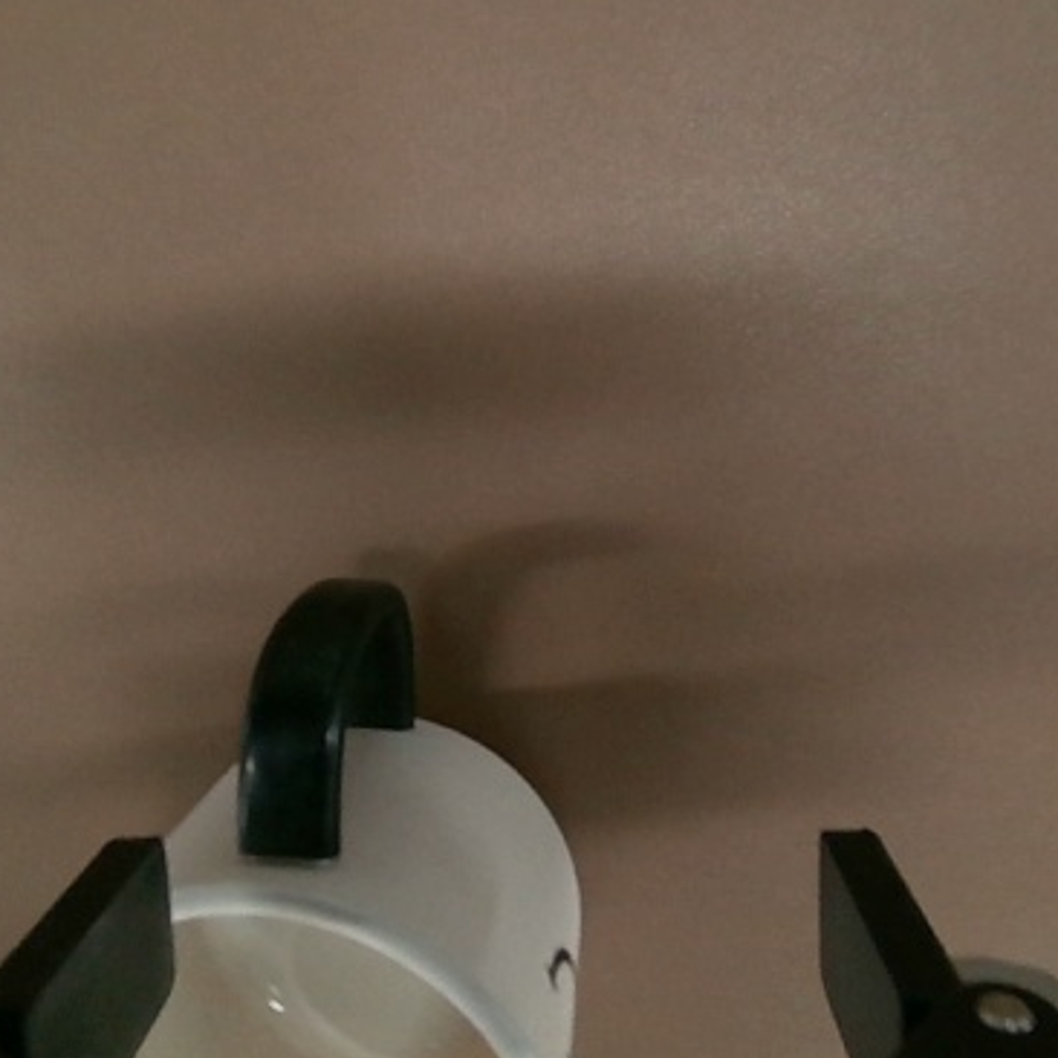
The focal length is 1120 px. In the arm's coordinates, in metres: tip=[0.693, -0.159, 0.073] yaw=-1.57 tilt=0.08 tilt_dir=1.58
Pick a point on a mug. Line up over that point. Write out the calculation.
Mug: pixel (463, 831)
Where the gripper would land: (547, 672)
Error right in the image ≈ -0.012 m
Error up in the image ≈ -0.017 m
Image right, in the arm's axes = (cos(yaw), sin(yaw)) = (cos(-1.57), sin(-1.57)) = (0.001, -1.000)
Image up, in the arm's axes = (-sin(yaw), cos(yaw)) = (1.000, 0.001)
Move = error right × image right + error up × image up = -0.012 × (0.001, -1.000) + (-0.017) × (1.000, 0.001) = (-0.017, 0.012) m
New position = tip + move = (0.693, -0.159) + (-0.017, 0.012) = (0.676, -0.147) m
Length of the move = √((-0.017)² + 0.012²) = 0.021 m
Lined up before moving (within 0.02 m)? 0.021 ≥ 0.02, so no
